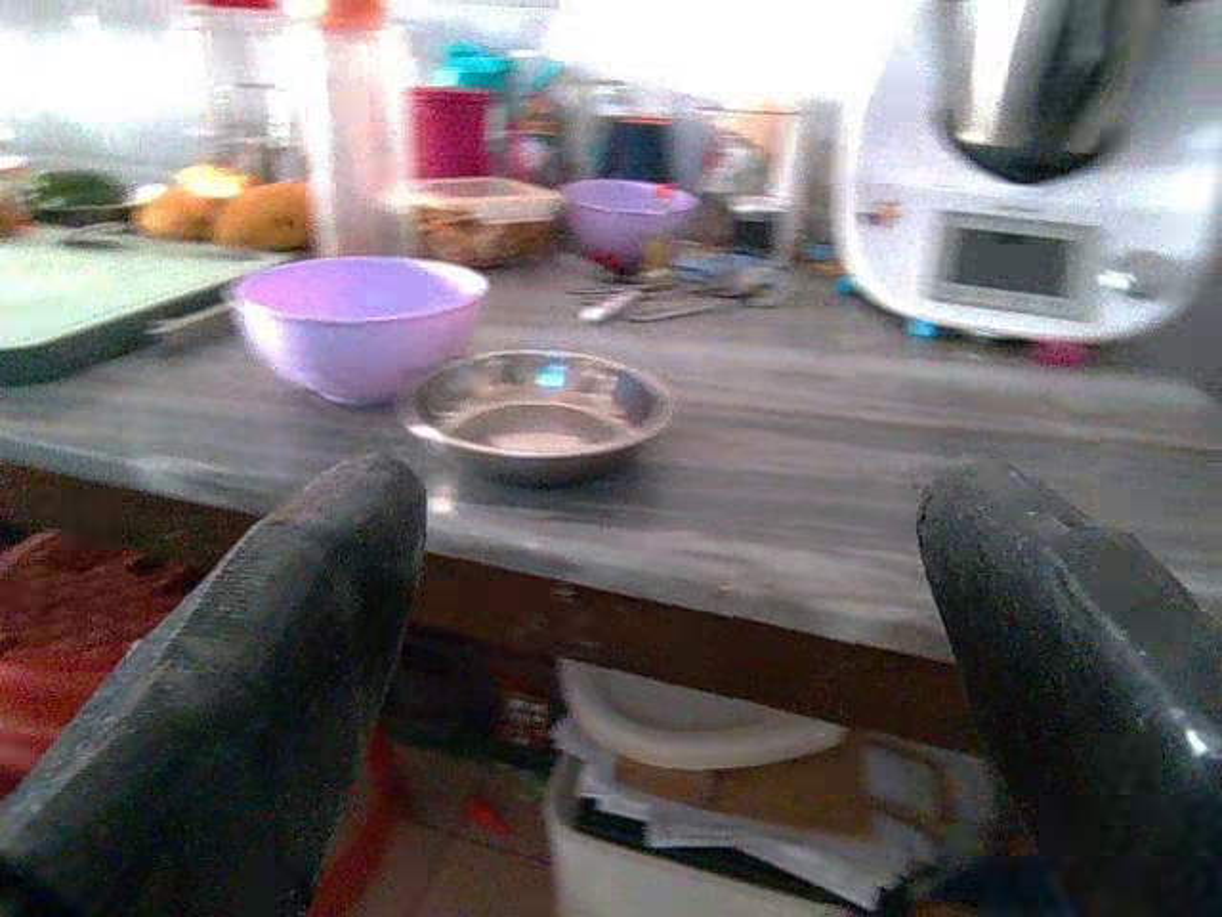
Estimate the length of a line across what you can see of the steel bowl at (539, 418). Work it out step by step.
Physical span ~ 12.8 cm
Edges: (401, 418), (669, 418)
Span in the image = 669 - 401 = 268 px
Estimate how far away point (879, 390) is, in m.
0.481
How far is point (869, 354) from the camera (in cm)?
53.8
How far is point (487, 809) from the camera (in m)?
1.010
